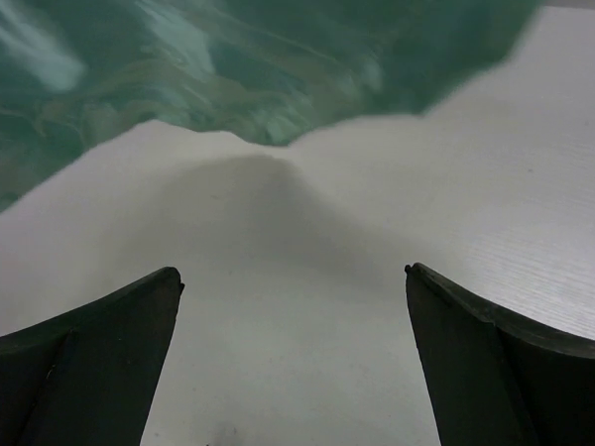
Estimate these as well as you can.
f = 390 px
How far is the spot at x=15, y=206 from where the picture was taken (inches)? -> About 19.2 inches from the camera.
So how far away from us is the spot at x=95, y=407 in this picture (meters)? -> I'd say 0.091 meters.
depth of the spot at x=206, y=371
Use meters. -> I'd say 0.331 meters.
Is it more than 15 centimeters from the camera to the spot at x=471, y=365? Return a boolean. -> False
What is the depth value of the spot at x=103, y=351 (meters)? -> The spot at x=103, y=351 sits about 0.095 meters away.
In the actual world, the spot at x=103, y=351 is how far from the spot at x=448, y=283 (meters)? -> Around 0.097 meters, point to point.
